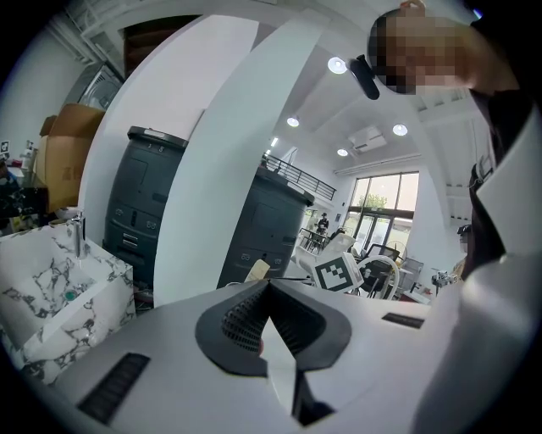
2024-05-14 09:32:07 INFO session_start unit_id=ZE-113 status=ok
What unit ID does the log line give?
ZE-113
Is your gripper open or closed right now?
It looks closed
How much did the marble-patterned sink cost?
I can't tell the sink's price from a photo.
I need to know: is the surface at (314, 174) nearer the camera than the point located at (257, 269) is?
No
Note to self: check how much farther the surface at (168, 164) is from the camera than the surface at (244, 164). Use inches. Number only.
7.8
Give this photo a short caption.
Fisheye view of a bright workshop
